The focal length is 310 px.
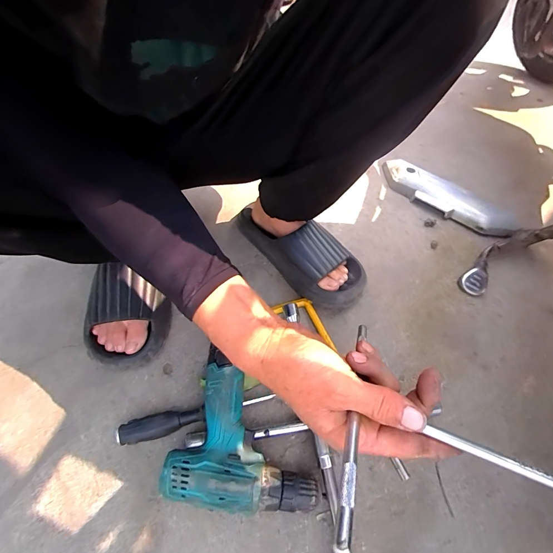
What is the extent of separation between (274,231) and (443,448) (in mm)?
416

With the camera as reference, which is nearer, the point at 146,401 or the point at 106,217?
the point at 106,217

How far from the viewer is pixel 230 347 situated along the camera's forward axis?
0.823 feet

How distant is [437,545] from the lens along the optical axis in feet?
1.198

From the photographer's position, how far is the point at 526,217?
26.61 inches

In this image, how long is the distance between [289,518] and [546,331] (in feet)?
1.666

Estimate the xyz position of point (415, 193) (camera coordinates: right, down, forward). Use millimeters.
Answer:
(308, -184, 695)

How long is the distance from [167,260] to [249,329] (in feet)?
0.299

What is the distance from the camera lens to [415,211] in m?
0.685

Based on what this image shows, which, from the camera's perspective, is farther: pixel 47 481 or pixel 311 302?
pixel 311 302

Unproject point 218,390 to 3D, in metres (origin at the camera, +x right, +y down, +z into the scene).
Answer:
(-0.074, 0.145, 0.400)

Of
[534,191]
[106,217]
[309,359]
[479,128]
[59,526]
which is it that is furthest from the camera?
[479,128]

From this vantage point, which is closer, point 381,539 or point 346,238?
point 381,539

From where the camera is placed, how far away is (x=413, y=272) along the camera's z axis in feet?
1.951

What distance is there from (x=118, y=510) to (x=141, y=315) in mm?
238

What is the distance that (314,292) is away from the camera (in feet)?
1.730

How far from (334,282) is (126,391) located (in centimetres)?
35.8

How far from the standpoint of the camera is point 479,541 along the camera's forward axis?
0.370 metres

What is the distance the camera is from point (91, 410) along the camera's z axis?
0.433 meters

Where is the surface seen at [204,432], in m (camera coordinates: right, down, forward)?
(-0.093, 0.201, 0.406)

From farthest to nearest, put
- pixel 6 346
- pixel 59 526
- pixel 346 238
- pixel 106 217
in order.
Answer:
pixel 346 238
pixel 6 346
pixel 59 526
pixel 106 217

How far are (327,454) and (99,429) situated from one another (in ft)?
0.987

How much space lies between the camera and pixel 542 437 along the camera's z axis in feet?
1.420
